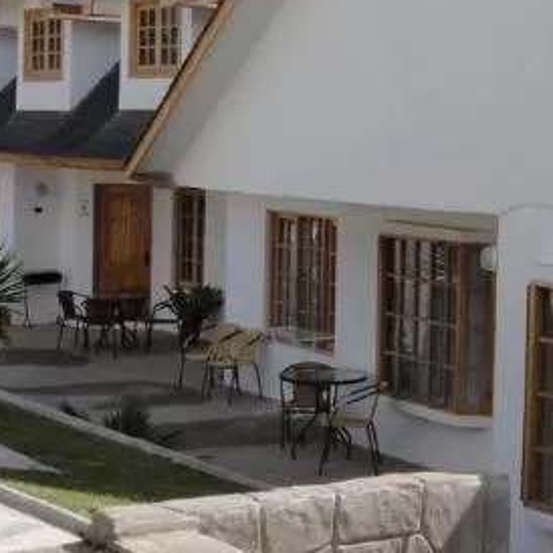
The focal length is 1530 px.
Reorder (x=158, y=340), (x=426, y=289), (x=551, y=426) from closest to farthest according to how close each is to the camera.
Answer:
(x=551, y=426) < (x=426, y=289) < (x=158, y=340)

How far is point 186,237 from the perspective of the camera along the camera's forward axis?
2141cm

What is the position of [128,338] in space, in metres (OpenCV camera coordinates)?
(-2.04, 0.84, 21.24)

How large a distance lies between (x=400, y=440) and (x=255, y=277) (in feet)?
11.0

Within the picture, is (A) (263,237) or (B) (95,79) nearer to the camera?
(A) (263,237)

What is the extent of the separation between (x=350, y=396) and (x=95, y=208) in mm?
8384

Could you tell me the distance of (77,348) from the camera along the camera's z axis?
20.9 metres

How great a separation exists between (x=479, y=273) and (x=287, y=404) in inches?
89.9

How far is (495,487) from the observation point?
35.8 ft

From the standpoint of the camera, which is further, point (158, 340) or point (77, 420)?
point (158, 340)

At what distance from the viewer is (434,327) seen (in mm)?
14365

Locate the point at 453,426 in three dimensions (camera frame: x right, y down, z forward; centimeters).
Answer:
(162, 137, 1402)

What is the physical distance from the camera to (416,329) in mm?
14655

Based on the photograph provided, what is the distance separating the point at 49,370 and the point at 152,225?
3.83 meters

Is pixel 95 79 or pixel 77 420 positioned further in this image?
pixel 95 79

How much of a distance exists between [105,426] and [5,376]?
3923 mm

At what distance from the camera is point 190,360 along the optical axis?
19.3 metres

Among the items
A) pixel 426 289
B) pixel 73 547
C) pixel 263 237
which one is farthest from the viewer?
pixel 263 237

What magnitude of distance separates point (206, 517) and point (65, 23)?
47.4 ft

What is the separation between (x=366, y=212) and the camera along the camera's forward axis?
15.3 meters

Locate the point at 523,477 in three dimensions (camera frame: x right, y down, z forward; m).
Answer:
(1.85, 1.50, 11.47)

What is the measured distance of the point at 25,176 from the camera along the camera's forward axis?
75.2 ft

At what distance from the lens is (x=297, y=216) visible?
54.8ft
